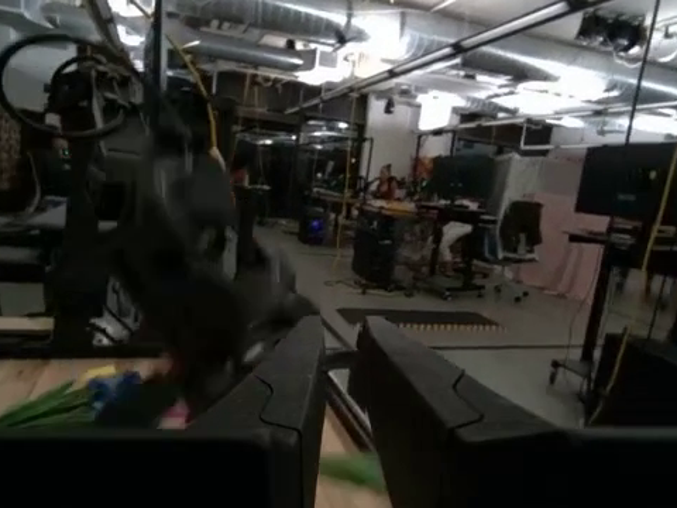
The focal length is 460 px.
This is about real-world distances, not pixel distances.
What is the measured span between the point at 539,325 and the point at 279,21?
12.300 ft

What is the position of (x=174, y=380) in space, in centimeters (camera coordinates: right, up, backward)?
(-10.0, -7.7, -27.1)

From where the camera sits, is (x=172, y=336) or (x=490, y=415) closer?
(x=490, y=415)

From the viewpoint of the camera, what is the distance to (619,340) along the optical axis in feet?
6.723

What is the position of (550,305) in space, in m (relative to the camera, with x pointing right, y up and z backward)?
(2.187, -0.535, -4.932)

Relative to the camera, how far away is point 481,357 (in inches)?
126.93

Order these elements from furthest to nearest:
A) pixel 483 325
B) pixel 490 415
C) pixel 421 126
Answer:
pixel 421 126, pixel 483 325, pixel 490 415

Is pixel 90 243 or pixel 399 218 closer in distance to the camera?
pixel 90 243

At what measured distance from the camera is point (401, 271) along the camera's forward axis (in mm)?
5111

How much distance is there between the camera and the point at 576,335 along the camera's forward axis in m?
4.026

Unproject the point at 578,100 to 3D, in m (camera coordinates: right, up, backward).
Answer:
(2.845, 1.821, -5.680)

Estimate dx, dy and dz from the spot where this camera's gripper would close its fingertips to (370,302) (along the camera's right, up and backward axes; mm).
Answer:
(276, -423, -4099)

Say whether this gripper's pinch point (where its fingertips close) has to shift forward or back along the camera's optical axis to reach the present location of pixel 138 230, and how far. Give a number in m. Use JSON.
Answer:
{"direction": "forward", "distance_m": 0.173}

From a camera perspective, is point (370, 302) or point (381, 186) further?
point (381, 186)

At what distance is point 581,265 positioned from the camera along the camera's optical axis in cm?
528.7

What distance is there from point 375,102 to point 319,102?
70.2 centimetres

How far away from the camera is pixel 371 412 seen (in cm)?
9.4

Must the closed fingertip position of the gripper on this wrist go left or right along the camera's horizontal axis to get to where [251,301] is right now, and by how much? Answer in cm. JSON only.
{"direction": "left", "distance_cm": 5.8}

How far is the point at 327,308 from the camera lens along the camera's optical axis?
3.908 meters

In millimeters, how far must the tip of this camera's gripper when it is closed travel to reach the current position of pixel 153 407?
195

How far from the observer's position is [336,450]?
0.534m

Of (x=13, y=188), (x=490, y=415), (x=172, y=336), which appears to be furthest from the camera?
(x=13, y=188)

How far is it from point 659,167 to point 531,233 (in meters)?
2.605

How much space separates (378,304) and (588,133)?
137.85 inches

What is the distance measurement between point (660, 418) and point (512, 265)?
3.339m

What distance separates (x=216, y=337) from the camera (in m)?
0.297

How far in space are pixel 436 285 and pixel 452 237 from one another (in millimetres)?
555
